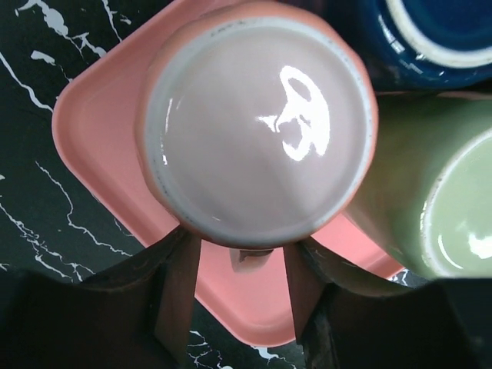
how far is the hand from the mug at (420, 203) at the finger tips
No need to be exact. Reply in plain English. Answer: About 3 in from the mug at (420, 203).
